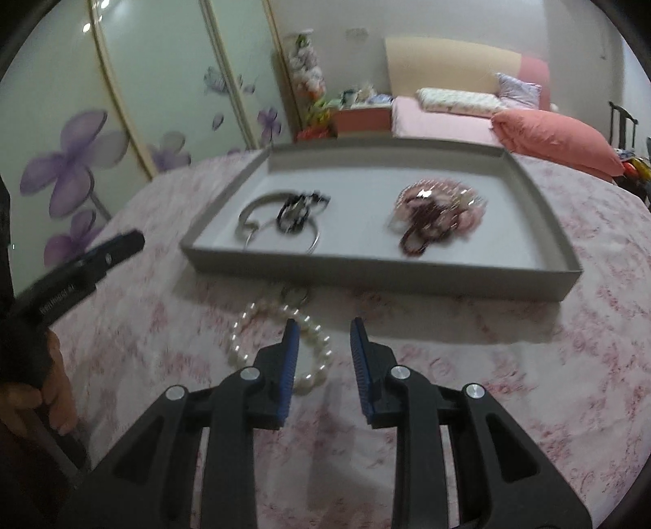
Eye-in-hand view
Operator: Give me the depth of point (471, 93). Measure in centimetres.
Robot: 134.7 centimetres.
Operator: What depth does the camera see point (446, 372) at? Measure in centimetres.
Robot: 12.3 centimetres.
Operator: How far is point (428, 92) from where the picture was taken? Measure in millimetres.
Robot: 1404 millimetres.
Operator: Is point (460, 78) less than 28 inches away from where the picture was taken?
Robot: No.
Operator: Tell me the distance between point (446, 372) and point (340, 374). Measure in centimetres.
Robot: 6.3 centimetres.
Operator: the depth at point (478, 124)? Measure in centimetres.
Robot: 114.9 centimetres.
